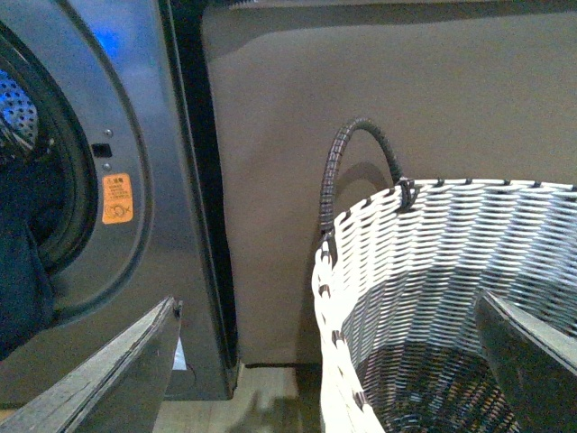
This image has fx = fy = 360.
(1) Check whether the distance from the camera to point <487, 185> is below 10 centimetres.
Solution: No.
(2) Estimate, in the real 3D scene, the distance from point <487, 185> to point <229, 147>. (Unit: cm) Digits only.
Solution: 24.6
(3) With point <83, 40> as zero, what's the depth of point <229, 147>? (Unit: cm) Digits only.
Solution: 6.9
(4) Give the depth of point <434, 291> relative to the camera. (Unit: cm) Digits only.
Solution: 38.9
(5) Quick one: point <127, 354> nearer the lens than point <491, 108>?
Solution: Yes.
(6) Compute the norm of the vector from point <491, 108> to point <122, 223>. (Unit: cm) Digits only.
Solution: 37.8
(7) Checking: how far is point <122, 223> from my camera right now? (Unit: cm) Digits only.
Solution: 37.5
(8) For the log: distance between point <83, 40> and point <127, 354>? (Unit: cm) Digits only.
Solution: 30.6
